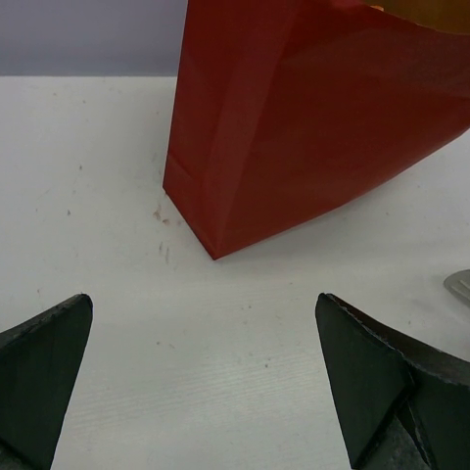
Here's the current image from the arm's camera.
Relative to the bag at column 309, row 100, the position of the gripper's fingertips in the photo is lower.
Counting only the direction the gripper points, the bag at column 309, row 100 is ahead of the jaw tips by 14.8 cm.
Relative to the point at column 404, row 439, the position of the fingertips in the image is higher.
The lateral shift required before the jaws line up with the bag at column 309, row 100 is 6.0 cm right.
